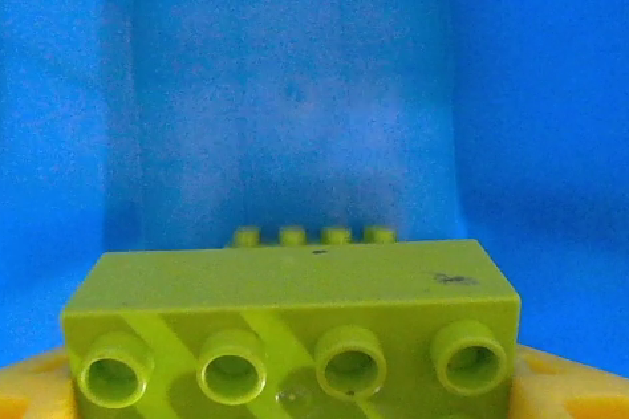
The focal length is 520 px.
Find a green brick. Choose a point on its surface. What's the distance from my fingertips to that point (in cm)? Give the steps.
Where the fingertips would meet: pixel (295, 373), depth ≈ 9.3 cm
Green brick: pixel (347, 363), depth ≈ 7.3 cm
Forward = object depth − fingertip depth = 7.3 − 9.3 = -2.0 cm
Right of the fingertips ≈ 0.7 cm
Down from the fingertips ≈ -0.9 cm
Total distance = √(forward² + right² + down²) = √((-2.0)² + 0.7² + (-0.9)²) = 2.3 cm
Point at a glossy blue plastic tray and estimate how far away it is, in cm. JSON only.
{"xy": [170, 52], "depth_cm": 20.4}
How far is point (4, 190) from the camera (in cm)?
10.8
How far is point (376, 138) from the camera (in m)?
0.21
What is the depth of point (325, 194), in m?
0.20
